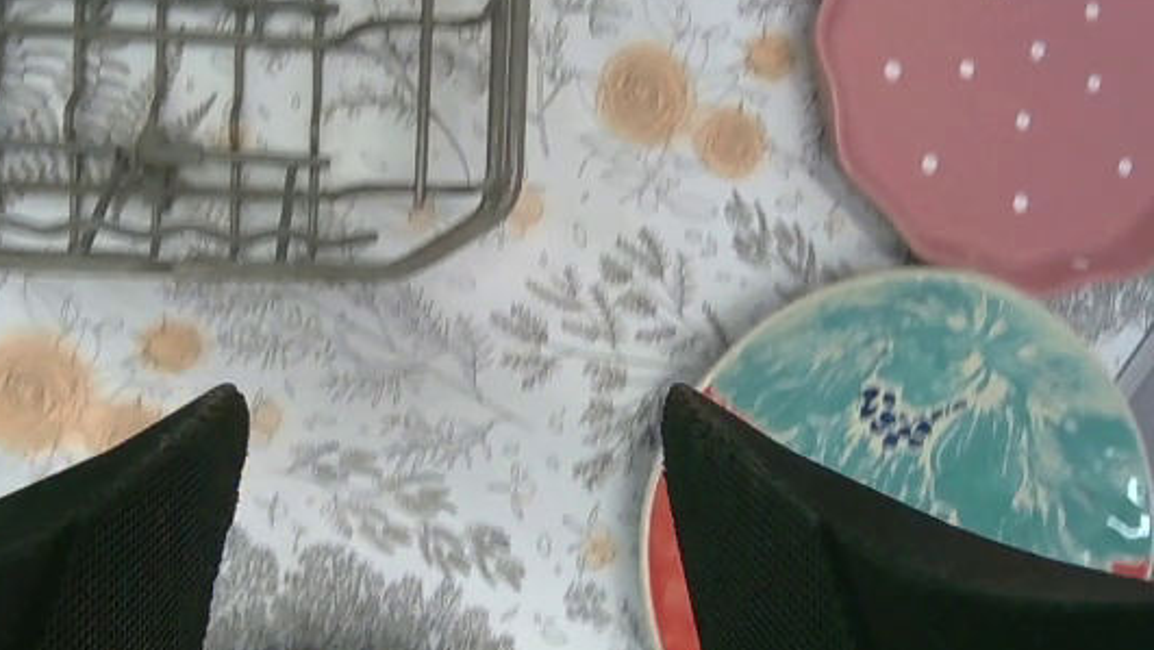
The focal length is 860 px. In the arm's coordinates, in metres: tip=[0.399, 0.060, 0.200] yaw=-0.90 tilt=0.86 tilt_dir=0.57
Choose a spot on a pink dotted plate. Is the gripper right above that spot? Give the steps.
Pink dotted plate: pixel (992, 33)
Where the gripper would land: (397, 333)
Error right in the image ~ 0.241 m
Error up in the image ~ 0.122 m
Image right, in the arm's axes = (cos(yaw), sin(yaw)) = (cos(-0.90), sin(-0.90)) = (0.622, -0.783)
Image up, in the arm's axes = (-sin(yaw), cos(yaw)) = (0.783, 0.622)
Move = error right * image right + error up * image up = 0.241 * (0.622, -0.783) + 0.122 * (0.783, 0.622) = (0.245, -0.113) m
Target = tip + move = (0.399, 0.060) + (0.245, -0.113) = (0.644, -0.053) m
Distance to move = sqrt(0.245**2 + (-0.113)**2) = 0.270 m
Lined up (within 0.02 m)? 0.270 >= 0.02, so no
